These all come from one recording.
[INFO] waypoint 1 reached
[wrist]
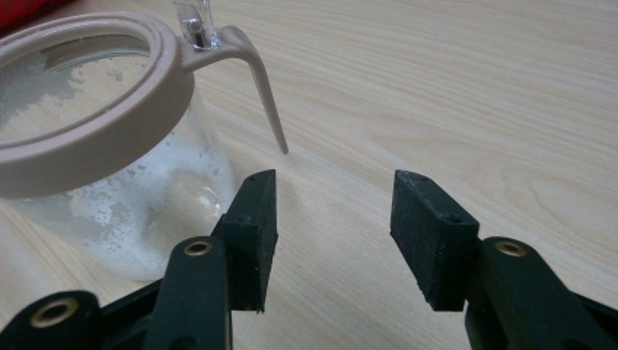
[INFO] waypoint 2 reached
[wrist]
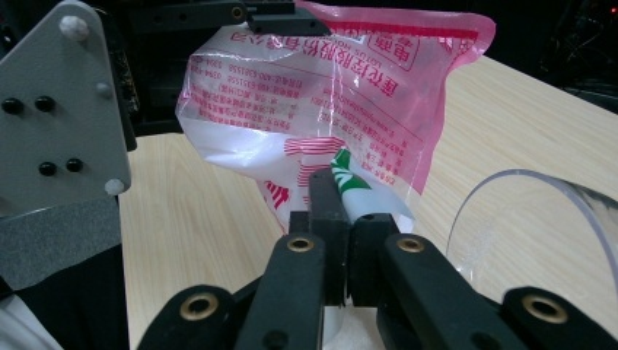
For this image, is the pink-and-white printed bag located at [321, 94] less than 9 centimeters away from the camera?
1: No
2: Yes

1

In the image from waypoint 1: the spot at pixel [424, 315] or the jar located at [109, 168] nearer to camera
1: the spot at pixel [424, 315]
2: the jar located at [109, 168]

2

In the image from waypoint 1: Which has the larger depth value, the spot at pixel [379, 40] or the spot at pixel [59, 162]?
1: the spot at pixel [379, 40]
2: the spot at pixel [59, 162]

1

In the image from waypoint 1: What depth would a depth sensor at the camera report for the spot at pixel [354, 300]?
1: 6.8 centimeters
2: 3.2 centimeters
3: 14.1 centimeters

3

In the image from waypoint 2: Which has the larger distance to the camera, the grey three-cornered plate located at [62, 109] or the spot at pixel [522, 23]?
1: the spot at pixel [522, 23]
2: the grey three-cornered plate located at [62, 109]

1

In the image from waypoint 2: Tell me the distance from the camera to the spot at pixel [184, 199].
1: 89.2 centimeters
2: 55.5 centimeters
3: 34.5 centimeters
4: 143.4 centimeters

3

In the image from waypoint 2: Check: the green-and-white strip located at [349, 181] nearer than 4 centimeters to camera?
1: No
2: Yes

1

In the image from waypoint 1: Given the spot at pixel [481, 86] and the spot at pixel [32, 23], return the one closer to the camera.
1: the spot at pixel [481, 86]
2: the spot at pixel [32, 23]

1

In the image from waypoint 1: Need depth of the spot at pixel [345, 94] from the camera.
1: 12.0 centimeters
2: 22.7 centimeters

2

